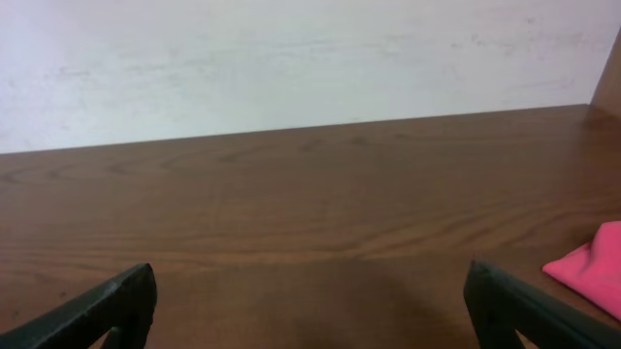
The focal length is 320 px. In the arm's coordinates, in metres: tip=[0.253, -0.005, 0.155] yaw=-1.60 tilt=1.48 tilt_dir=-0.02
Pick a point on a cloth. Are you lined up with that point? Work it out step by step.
Cloth: at (587, 269)
Where the gripper would land if lowered vertically: below the picture
Gap right in the picture ≈ 0.218 m
Gap up in the picture ≈ 0.123 m
Picture right, in the arm's axes = (cos(yaw), sin(yaw)) = (cos(-1.60), sin(-1.60)) = (-0.029, -1.000)
Picture up, in the arm's axes = (-sin(yaw), cos(yaw)) = (1.000, -0.029)
Move = gap right × picture right + gap up × picture up = 0.218 × (-0.029, -1.000) + 0.123 × (1.000, -0.029) = (0.117, -0.222) m
New position = tip + move = (0.253, -0.005) + (0.117, -0.222) = (0.370, -0.227) m
Distance to move = √(0.117² + (-0.222)²) = 0.251 m
Lined up (within 0.02 m)? 0.251 ≥ 0.02, so no
